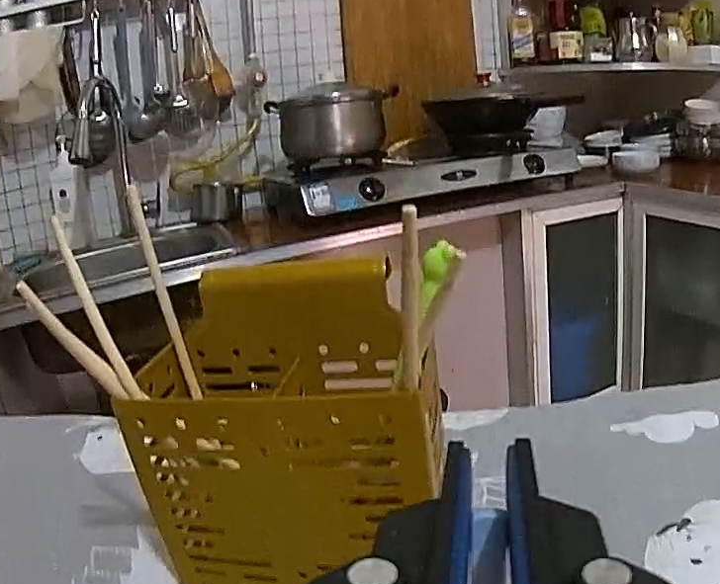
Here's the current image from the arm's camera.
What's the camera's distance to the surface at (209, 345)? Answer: 0.341 m
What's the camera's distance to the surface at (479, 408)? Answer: 1.487 m
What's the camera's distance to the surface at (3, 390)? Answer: 0.997 m
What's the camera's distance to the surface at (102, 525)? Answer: 0.376 m
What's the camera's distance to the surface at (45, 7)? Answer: 1.252 m
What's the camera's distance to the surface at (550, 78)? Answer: 1.877 m
